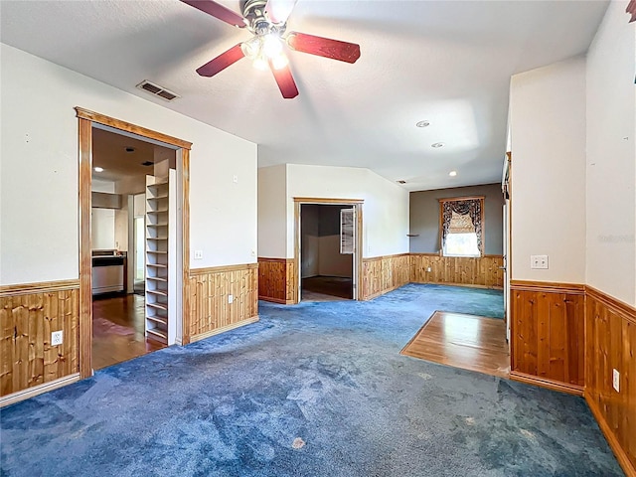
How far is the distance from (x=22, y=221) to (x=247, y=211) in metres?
2.39

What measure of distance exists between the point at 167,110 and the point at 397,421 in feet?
12.1

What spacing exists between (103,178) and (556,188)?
26.6 ft

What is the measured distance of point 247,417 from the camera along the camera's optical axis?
6.60 feet

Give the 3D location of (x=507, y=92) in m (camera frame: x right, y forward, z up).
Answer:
(1.85, 2.84, 1.43)

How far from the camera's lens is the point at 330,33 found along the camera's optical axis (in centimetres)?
204

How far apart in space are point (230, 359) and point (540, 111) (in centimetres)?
366

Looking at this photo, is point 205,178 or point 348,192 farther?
point 348,192

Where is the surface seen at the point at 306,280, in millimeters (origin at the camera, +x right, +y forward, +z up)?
(-356, 9023, -1315)

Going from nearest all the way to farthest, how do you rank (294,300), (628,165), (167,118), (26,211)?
(628,165), (26,211), (167,118), (294,300)

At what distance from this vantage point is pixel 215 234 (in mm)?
3781

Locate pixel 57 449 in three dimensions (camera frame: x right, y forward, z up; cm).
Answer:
(-154, 171, -125)

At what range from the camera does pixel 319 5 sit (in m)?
1.78

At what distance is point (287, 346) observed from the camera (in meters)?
3.37

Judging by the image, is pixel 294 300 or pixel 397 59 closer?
pixel 397 59

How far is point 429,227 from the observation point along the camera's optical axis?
833cm

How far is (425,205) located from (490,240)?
6.31ft

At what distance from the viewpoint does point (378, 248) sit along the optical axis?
660 centimetres

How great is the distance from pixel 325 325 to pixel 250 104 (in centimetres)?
302

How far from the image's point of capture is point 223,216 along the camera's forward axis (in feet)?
12.7

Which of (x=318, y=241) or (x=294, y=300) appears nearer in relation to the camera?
(x=294, y=300)

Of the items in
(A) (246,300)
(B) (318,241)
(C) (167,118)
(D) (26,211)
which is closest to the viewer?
(D) (26,211)

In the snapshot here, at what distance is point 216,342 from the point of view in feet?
11.5
